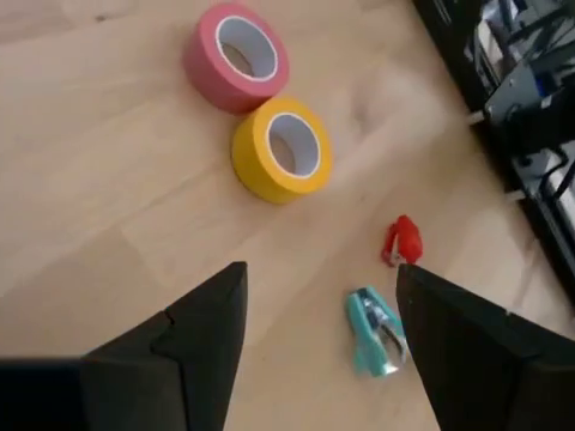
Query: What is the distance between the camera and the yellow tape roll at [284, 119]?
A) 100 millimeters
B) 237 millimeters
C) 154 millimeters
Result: B
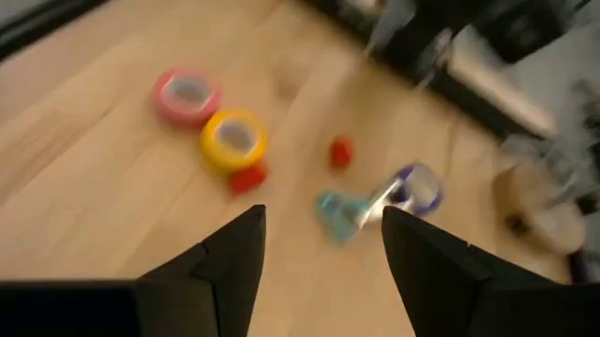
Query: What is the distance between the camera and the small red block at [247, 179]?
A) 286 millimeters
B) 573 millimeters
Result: A
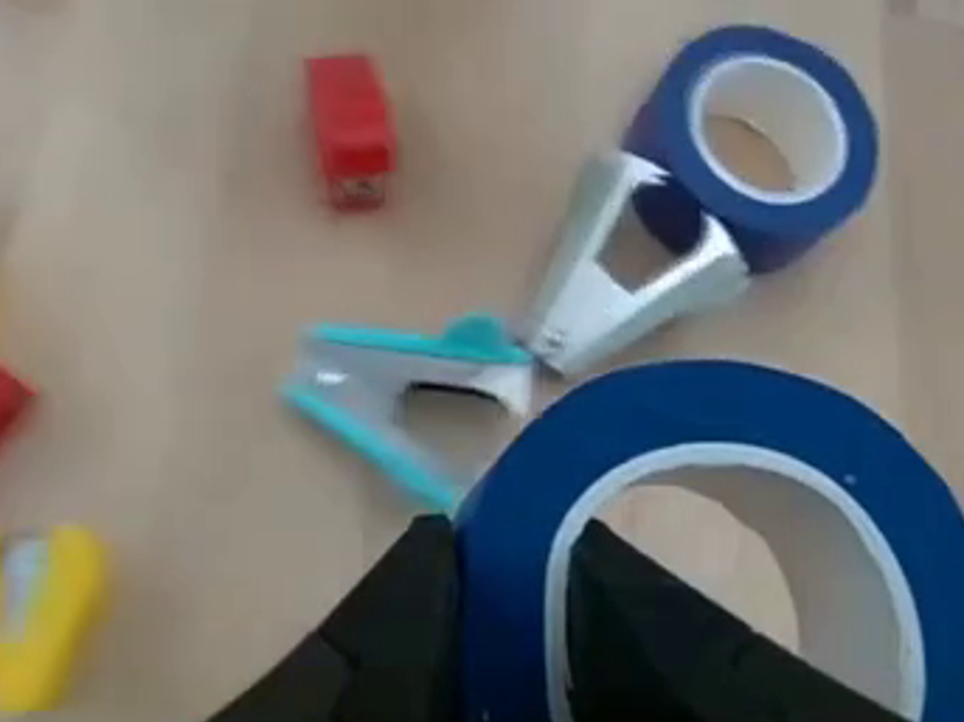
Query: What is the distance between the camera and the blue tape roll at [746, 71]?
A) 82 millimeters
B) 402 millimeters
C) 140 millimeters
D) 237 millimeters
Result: D
